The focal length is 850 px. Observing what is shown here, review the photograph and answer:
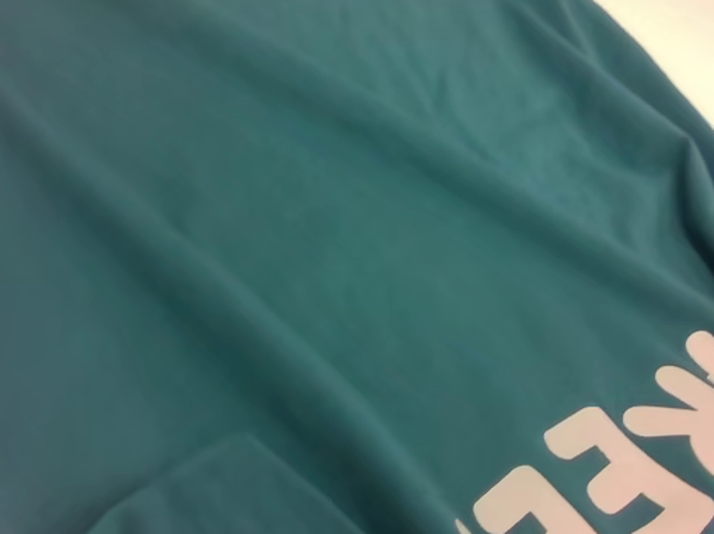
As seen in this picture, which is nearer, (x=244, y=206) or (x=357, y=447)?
(x=357, y=447)

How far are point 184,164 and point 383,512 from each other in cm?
14.7

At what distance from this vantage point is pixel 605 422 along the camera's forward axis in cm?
29.9

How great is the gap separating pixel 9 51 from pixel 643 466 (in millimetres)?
271

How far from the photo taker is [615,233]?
36.4 cm

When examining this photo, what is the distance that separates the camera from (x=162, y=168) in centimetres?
30.7

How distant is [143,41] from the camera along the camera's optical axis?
0.351 metres

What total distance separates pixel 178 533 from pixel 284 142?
16.8cm

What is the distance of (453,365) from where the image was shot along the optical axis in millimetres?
294

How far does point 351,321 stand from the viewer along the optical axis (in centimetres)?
29.1

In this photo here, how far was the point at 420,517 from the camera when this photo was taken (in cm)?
23.9

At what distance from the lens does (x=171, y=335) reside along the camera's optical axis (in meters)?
0.261

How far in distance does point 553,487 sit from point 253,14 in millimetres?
242

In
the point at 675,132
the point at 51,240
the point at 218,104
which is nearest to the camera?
the point at 51,240

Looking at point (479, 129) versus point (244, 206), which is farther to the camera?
point (479, 129)

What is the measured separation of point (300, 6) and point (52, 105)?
0.143m

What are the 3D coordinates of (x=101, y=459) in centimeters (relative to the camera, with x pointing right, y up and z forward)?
(-6.9, -5.2, 22.8)

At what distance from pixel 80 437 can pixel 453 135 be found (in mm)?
216

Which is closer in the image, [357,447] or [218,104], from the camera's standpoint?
[357,447]

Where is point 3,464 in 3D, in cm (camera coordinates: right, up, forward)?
(-9.1, -5.1, 21.7)

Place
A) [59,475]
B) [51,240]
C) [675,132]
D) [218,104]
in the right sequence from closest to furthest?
1. [59,475]
2. [51,240]
3. [218,104]
4. [675,132]

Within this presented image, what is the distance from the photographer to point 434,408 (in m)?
0.279

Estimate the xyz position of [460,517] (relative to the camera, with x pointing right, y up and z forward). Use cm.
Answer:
(3.1, -7.5, 25.4)
